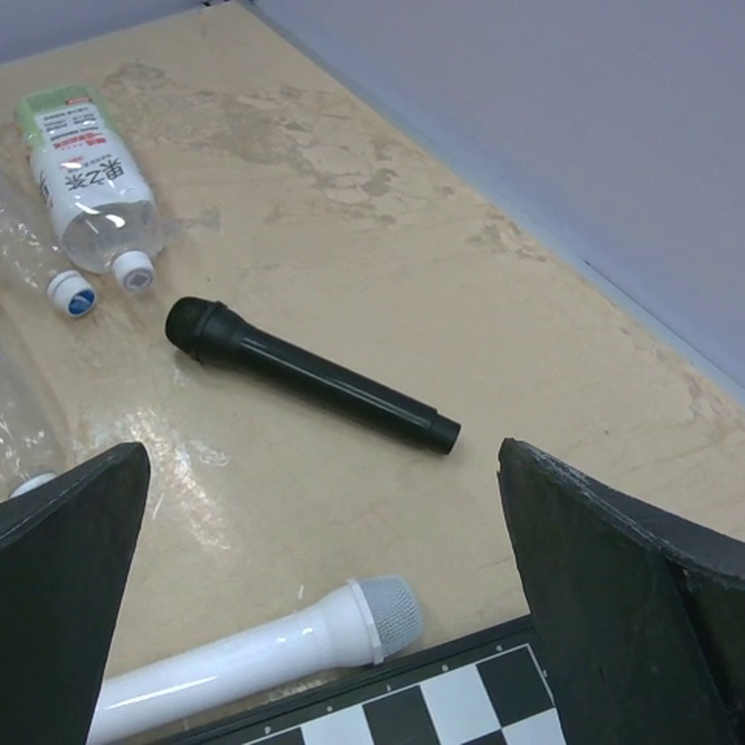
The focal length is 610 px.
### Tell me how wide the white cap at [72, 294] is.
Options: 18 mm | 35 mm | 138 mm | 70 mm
35 mm

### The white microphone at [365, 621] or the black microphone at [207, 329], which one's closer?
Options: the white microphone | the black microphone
the white microphone

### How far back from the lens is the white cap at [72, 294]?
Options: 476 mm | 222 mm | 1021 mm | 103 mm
476 mm

